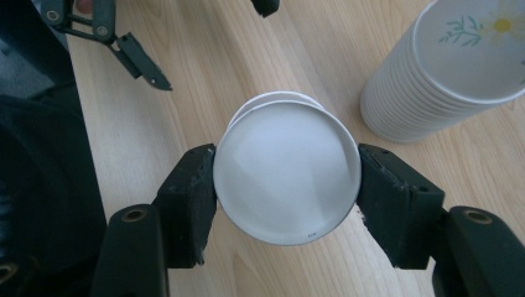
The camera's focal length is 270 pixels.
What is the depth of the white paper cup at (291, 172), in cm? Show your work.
Actual size ≈ 4.9 cm
Edges: (213, 172), (359, 172)
Apparent size = 359 − 213 = 146 px
Depth = focal length × actual size / apparent size = 270 × 4.9 / 146 = 9.1 cm
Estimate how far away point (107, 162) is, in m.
0.253
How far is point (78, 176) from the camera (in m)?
0.300
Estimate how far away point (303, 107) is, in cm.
8.9
